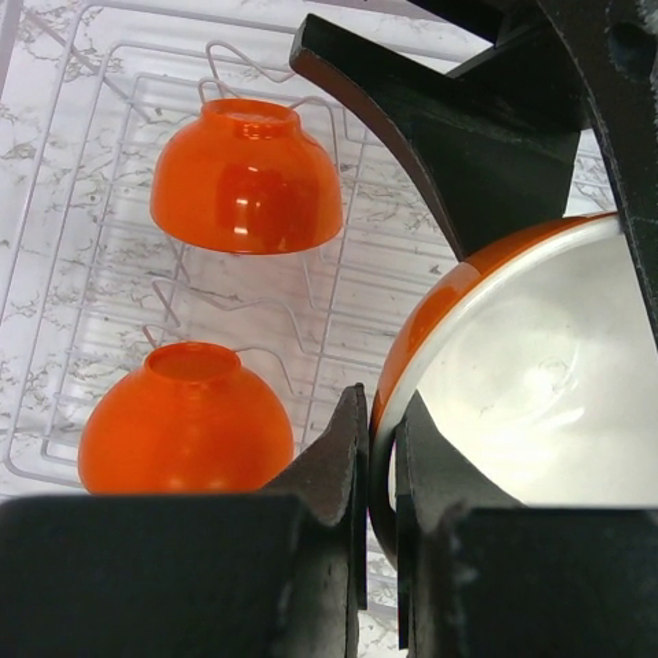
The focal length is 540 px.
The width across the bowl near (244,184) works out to 9.8 centimeters.
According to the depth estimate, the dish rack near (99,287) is 38.6 centimeters from the camera.
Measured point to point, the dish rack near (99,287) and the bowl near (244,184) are 18.3 centimeters apart.
